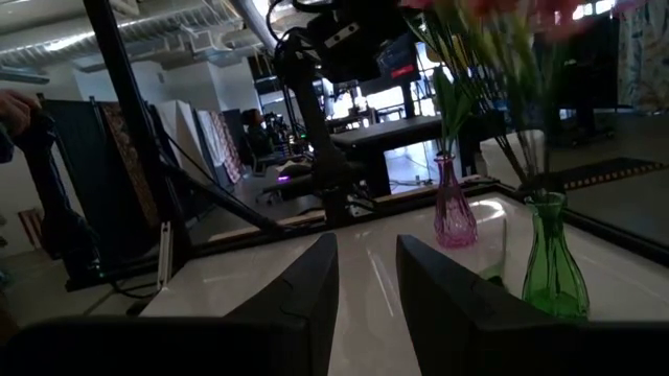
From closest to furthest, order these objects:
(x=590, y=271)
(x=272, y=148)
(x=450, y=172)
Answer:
(x=590, y=271) < (x=450, y=172) < (x=272, y=148)

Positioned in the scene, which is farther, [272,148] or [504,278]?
[272,148]

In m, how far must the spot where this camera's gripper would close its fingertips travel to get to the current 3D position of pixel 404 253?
0.017

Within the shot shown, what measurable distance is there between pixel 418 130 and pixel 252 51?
474.6 cm

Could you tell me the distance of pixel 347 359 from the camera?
354 millimetres

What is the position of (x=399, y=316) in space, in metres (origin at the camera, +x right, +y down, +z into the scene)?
(0.077, 0.152, 0.405)

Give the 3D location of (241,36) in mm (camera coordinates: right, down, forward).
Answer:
(-1428, -2351, 5125)

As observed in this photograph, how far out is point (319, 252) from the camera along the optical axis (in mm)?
89

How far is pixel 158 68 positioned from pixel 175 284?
5.357 meters

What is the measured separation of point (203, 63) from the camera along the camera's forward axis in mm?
5104

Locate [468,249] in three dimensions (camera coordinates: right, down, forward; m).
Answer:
(0.209, 0.092, 0.530)

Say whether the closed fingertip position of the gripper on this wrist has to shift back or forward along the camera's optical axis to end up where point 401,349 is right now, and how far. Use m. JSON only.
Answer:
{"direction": "forward", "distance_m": 0.241}

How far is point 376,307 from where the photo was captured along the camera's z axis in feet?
1.423

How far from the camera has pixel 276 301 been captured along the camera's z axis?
0.063 meters

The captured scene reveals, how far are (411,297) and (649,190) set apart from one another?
10.604 ft

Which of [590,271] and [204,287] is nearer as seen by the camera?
[590,271]

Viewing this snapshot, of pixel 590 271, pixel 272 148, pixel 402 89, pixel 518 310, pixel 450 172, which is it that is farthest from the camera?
pixel 272 148

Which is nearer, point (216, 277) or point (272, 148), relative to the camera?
point (216, 277)

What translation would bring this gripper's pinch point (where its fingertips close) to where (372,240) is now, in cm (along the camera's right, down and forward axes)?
(6.0, 7.8, 53.9)

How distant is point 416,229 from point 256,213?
0.353 meters

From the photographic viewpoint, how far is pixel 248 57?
5205 mm

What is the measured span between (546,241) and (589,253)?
170mm

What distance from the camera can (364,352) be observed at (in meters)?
0.359

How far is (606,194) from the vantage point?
2533 millimetres

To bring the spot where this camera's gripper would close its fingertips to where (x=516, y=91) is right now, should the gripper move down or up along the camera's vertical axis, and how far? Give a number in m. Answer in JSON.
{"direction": "up", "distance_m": 0.100}

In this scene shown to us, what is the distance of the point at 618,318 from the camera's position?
32.3cm

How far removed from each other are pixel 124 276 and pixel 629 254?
0.931 meters
